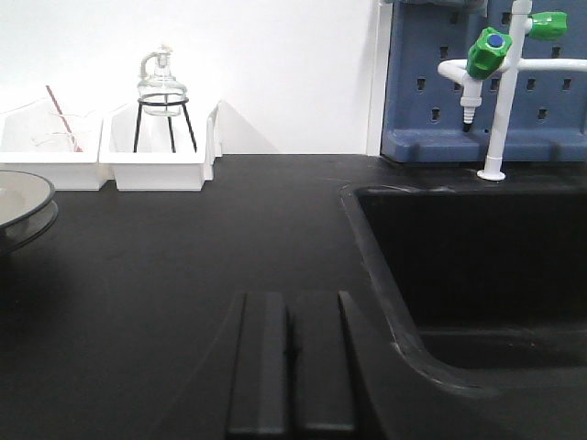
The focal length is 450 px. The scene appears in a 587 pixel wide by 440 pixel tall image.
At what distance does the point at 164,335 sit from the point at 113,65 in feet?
2.071

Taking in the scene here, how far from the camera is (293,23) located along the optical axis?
2.739 feet

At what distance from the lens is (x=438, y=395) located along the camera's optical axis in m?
0.076

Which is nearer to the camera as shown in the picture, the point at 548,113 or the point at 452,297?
the point at 452,297

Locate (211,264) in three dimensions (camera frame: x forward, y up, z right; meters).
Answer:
(0.512, -0.065, -0.091)

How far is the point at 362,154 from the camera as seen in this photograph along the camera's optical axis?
927 mm

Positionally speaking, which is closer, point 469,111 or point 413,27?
point 469,111

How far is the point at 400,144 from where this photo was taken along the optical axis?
32.15 inches

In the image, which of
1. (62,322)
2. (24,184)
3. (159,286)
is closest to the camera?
(62,322)

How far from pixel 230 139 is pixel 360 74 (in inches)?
11.19

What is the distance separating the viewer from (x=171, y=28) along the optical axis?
2.727 feet

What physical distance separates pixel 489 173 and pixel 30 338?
0.705m

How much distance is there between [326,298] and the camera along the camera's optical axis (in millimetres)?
113

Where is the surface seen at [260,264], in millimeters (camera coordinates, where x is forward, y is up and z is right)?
(514, -65, -37)

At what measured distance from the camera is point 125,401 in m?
0.327

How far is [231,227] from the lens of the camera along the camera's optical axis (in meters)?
0.601

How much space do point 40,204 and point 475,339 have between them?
71.2 centimetres

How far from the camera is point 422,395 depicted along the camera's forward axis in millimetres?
76

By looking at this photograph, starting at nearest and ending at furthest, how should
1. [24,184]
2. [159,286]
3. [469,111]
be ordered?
[159,286] → [24,184] → [469,111]

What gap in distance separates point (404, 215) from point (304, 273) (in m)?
0.305

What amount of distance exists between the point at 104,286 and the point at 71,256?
8.9cm

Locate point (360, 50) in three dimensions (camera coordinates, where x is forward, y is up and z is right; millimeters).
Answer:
(857, 293, 128)
